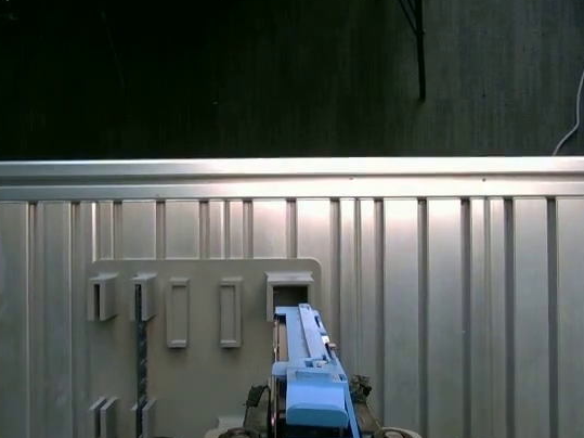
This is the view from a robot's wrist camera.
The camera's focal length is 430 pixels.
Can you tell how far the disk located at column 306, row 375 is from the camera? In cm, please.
approx. 14.0 cm
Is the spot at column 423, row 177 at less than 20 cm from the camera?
no
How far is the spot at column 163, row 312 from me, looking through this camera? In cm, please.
approx. 37.4 cm
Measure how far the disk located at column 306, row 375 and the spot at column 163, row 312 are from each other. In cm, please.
approx. 26.4 cm
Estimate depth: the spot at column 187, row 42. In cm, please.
approx. 117.5 cm
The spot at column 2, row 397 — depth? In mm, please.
approx. 378 mm
